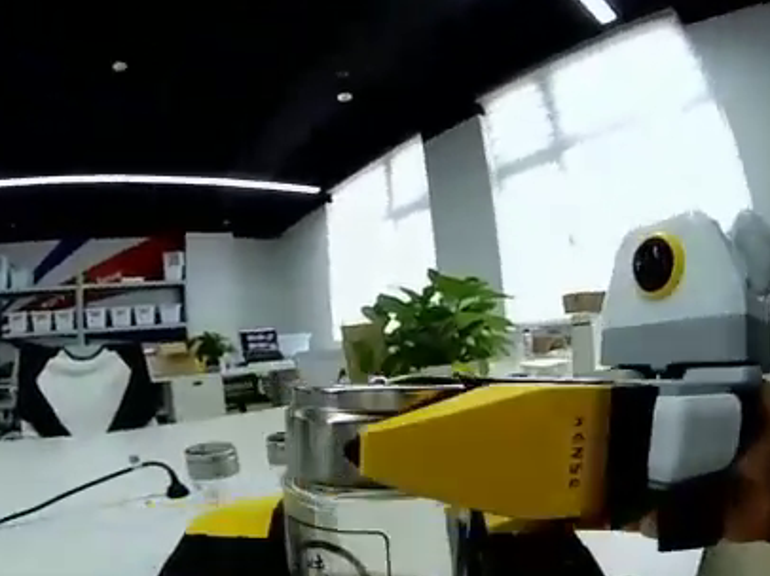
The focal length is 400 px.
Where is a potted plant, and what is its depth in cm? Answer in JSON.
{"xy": [450, 324], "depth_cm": 92.7}
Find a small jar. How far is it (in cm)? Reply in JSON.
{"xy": [374, 552], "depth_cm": 7.7}
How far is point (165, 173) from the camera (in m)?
3.151
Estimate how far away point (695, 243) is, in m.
0.114
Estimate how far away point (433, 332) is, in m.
0.939
